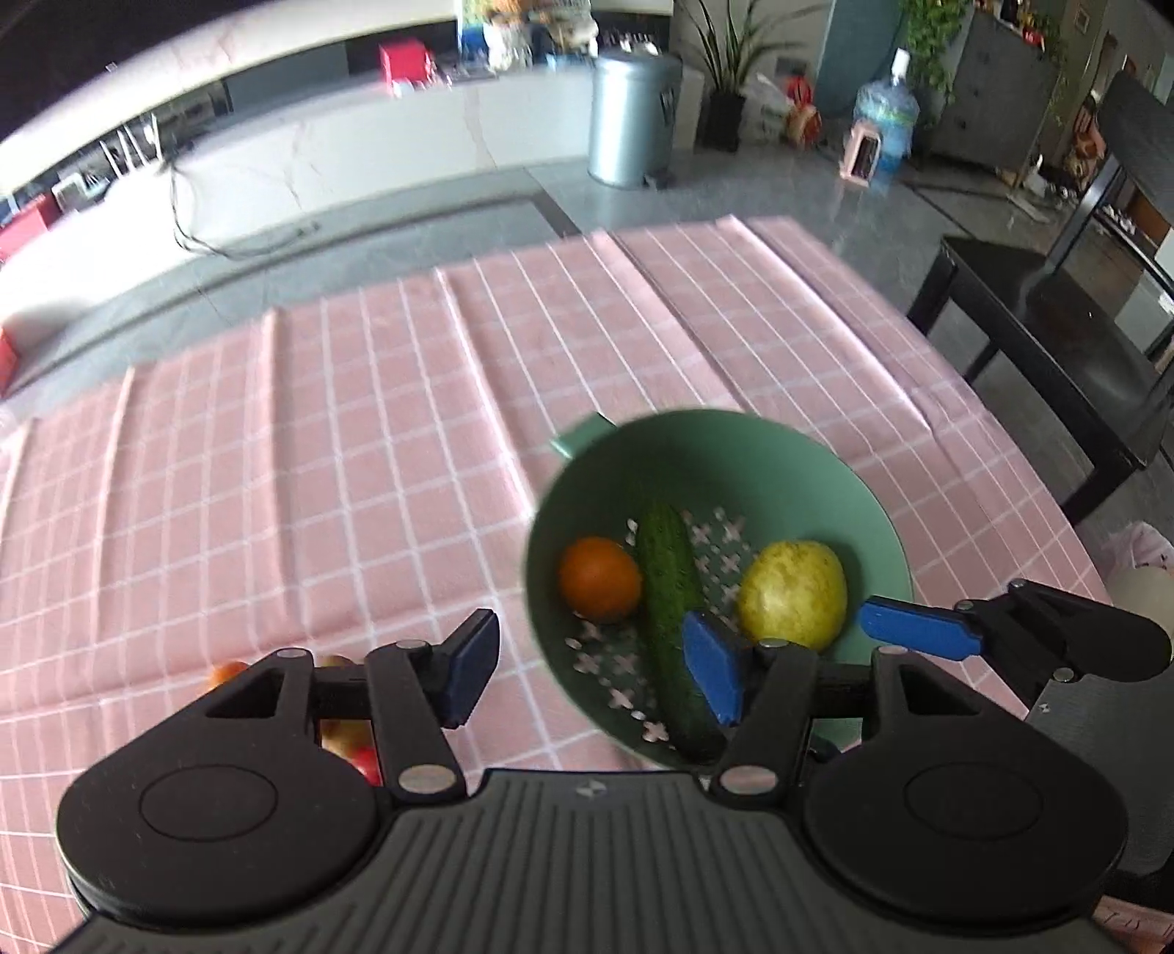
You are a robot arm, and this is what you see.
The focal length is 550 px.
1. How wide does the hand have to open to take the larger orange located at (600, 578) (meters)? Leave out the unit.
0.042
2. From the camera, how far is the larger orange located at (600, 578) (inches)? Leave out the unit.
10.9
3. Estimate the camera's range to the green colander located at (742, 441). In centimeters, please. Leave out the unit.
30.7
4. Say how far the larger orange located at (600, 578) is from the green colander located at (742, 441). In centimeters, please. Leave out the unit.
11.4
